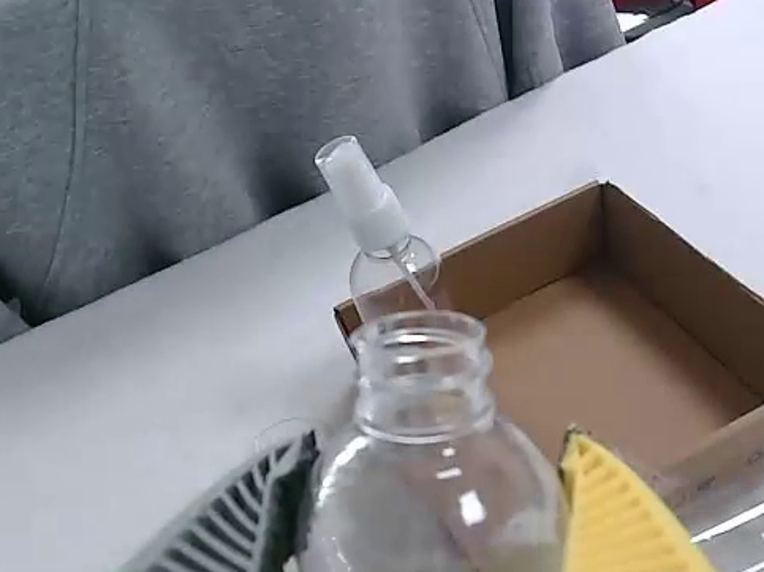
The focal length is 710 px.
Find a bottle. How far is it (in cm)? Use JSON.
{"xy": [434, 553], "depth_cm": 10.5}
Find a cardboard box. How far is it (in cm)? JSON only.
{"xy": [624, 337], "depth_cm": 34.8}
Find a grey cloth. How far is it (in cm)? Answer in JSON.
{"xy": [103, 108], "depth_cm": 40.1}
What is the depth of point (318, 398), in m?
0.37
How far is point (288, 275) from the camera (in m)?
0.45
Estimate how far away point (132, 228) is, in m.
0.46
